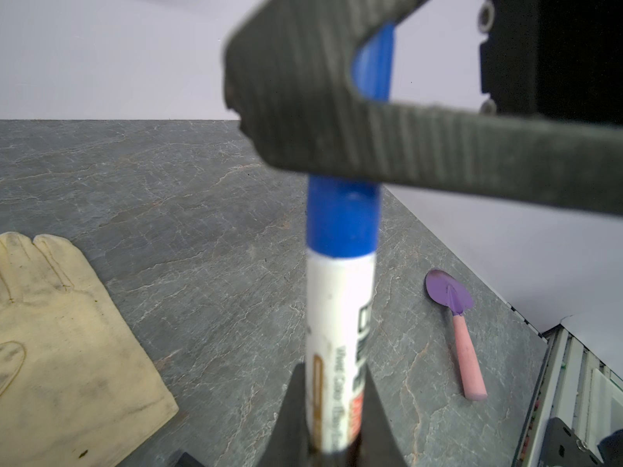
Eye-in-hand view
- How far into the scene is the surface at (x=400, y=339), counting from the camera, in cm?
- Around 35 cm
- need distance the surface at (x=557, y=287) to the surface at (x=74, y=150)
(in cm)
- Around 84 cm
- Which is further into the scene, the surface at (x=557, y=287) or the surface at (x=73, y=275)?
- The surface at (x=557, y=287)
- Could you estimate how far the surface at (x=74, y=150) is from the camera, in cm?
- Around 39 cm
